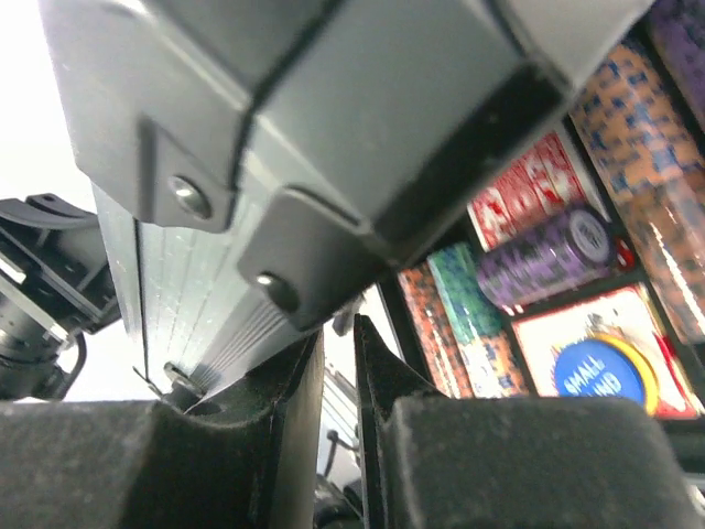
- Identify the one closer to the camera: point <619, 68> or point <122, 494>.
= point <122, 494>
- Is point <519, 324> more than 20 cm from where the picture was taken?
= Yes.
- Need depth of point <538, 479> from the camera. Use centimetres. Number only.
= 3.0
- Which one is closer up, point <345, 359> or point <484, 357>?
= point <484, 357>
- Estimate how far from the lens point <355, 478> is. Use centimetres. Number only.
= 52.5
